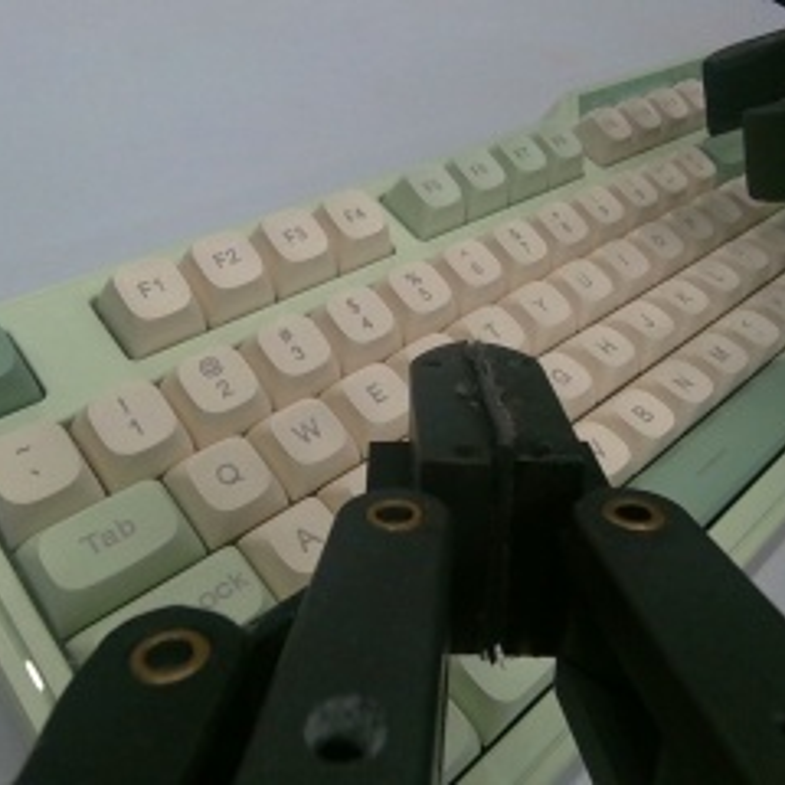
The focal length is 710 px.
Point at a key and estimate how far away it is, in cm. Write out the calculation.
Location: (224, 488)
Edges: (187, 513), (265, 465)
Span in the image = sqrt((265 - 187)**2 + (513 - 465)**2) = 92 px
Real span ~ 1.7 cm
Depth = focal length * real span / span in the image = 710 * 1.7 / 92 = 13.1 cm
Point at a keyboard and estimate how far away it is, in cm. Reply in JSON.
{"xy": [129, 420], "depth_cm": 13.4}
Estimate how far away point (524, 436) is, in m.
0.082
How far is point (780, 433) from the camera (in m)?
0.180
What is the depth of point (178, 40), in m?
0.298
